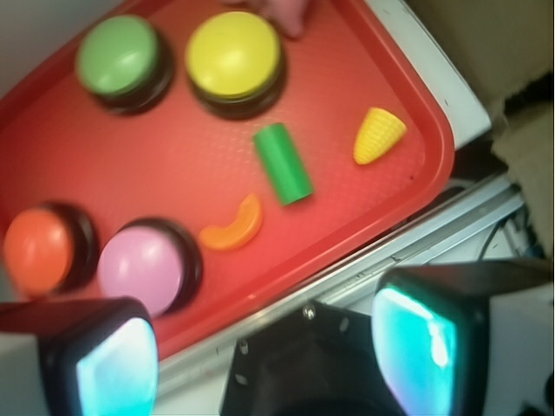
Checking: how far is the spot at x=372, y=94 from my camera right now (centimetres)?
24.6cm

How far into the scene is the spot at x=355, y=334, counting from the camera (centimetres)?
21.5cm

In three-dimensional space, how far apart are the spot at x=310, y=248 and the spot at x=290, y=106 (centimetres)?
12.5cm

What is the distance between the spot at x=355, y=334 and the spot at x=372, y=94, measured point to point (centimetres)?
20.0cm

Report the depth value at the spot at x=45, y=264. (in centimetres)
23.1cm

